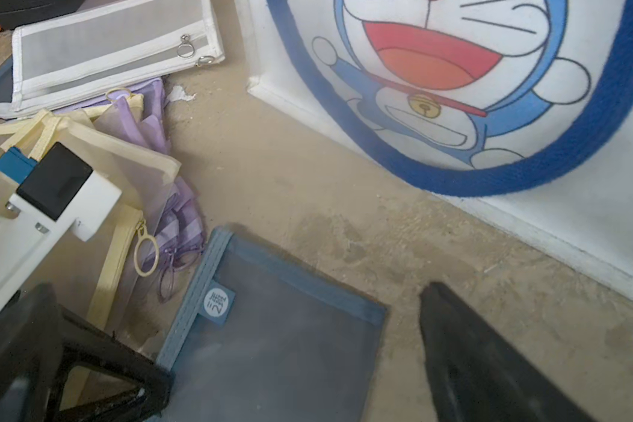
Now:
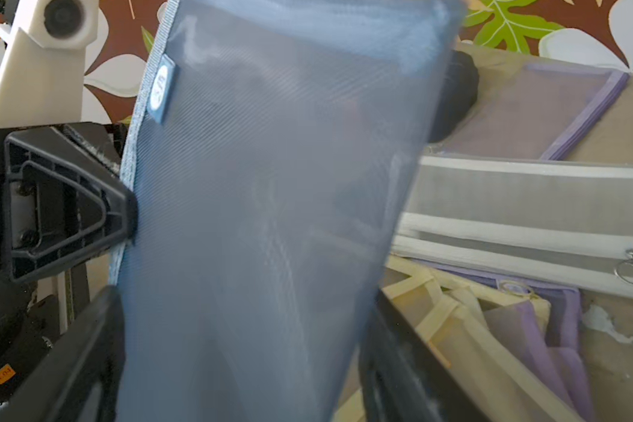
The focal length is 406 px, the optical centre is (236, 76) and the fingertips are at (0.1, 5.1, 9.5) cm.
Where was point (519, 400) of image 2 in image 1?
[108, 159]
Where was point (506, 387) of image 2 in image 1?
[104, 156]
